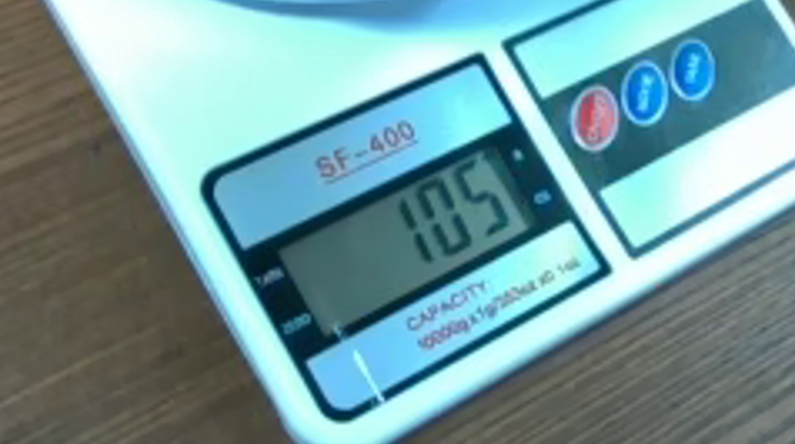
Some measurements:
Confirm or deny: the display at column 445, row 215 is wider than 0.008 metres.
Yes
